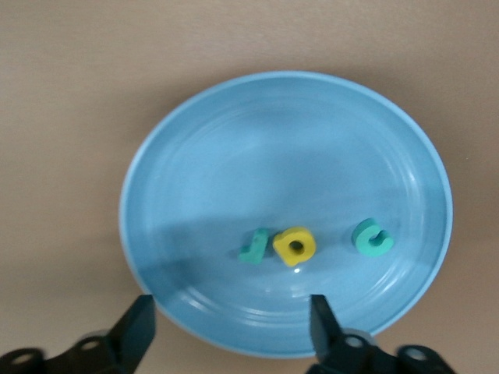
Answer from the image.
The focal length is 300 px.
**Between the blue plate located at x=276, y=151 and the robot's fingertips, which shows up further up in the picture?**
the blue plate located at x=276, y=151

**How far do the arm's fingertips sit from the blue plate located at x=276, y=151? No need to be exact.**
~9 centimeters

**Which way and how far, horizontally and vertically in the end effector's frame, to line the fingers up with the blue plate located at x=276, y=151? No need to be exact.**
right by 2 centimeters, up by 8 centimeters

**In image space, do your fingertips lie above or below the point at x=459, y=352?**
above

